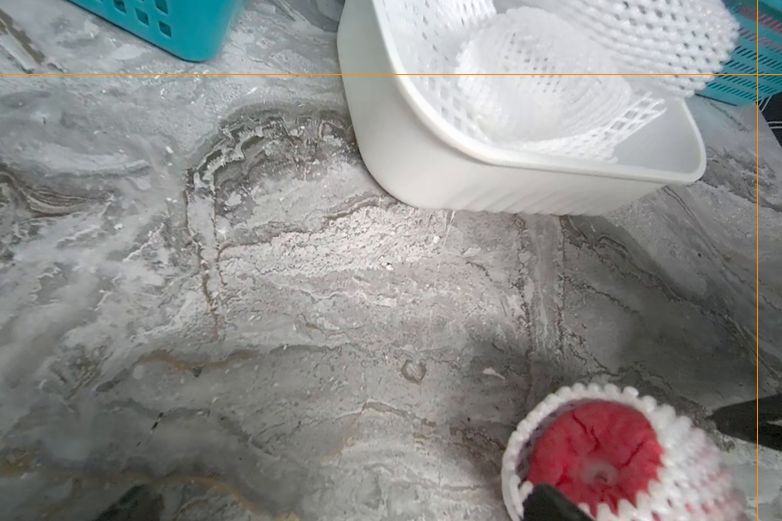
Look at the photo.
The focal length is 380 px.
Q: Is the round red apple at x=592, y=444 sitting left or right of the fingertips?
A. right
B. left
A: A
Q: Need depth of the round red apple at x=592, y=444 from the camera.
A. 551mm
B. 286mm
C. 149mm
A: C
